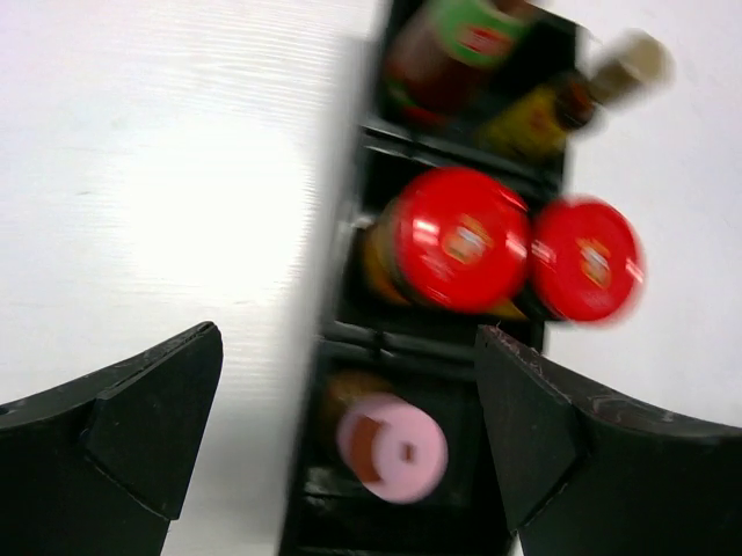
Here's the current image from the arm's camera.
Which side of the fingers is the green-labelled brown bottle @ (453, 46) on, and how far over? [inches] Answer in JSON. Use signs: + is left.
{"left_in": -1.9}
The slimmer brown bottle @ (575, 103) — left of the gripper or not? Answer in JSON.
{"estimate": false}
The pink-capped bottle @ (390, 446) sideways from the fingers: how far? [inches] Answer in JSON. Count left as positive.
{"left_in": -0.8}
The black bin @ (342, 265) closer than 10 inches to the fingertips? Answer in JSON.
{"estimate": true}
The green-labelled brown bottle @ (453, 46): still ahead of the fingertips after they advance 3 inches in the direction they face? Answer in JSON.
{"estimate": true}
